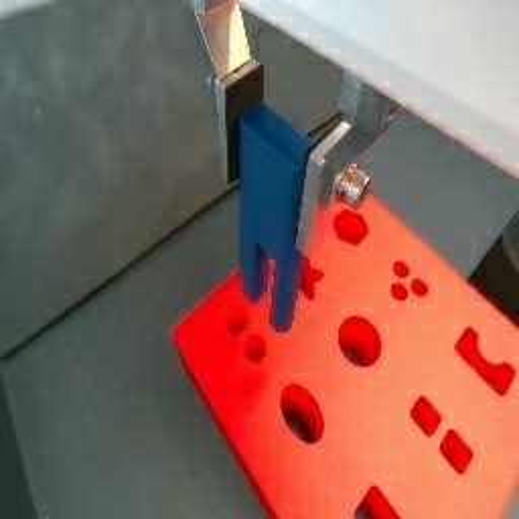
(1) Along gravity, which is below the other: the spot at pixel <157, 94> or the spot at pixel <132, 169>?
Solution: The spot at pixel <132, 169>
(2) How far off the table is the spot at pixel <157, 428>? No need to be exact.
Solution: 0.00 meters
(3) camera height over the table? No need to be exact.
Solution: 0.29 meters
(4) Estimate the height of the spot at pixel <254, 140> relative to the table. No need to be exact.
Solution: 0.21 meters
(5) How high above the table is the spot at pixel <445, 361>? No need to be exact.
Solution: 0.05 meters
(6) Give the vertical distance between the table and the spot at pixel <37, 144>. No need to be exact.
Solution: 0.10 meters
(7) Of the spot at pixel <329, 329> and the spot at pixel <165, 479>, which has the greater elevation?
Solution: The spot at pixel <329, 329>
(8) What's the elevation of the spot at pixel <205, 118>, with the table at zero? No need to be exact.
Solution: 0.06 meters
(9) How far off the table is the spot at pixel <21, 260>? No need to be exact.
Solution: 0.05 meters
